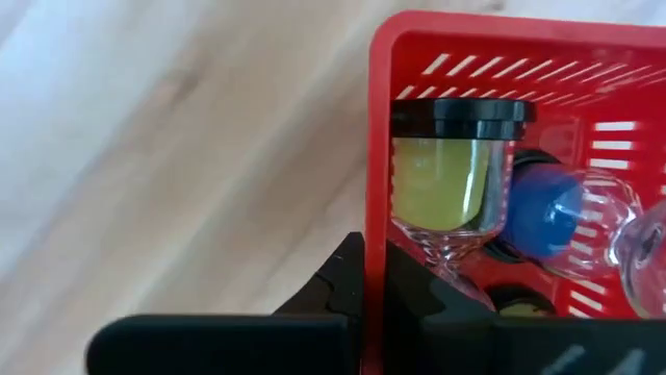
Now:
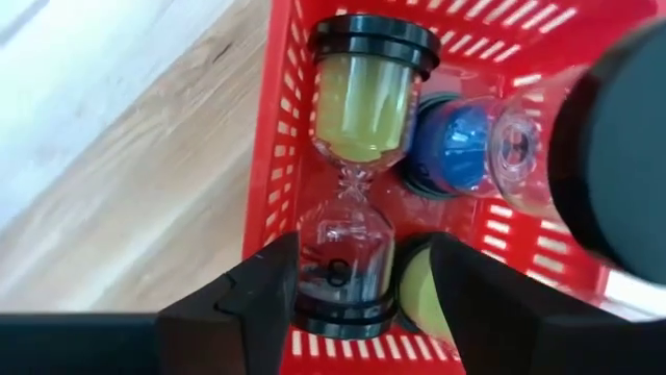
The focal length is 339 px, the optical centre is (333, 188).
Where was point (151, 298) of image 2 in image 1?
hidden
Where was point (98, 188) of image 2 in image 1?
[72, 252]
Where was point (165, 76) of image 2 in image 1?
[128, 122]
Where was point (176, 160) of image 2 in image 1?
[152, 213]
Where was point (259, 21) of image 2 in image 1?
[225, 47]
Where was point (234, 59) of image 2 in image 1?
[202, 94]
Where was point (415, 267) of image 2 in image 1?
hidden
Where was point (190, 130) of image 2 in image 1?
[164, 179]
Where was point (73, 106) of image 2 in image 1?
[32, 167]
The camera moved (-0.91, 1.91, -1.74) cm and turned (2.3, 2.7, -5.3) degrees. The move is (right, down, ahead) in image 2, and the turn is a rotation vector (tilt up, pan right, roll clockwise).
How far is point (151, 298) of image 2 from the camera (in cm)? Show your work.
Match in image 1: hidden, so can't triangulate
Depth ≈ 14.4 cm
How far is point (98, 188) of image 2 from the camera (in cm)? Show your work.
Match in image 1: (72, 252)
Lens distortion: small
Corrected for the turn = (72, 252) rotated by (-2.3, -2.7, 5.3) degrees = (38, 243)
Shift in x = 38 - 98 = -60 px
Pixels from centre = 38 - 333 = -295 px
Depth = (focal length × move right - pixels from centre × move ahead) / shift = (339 × (-0.91) - (-295) × (-1.74)) / (-60) = (-308.49 - 513.3) / (-60) = -821.79 / (-60) = 13.7 cm
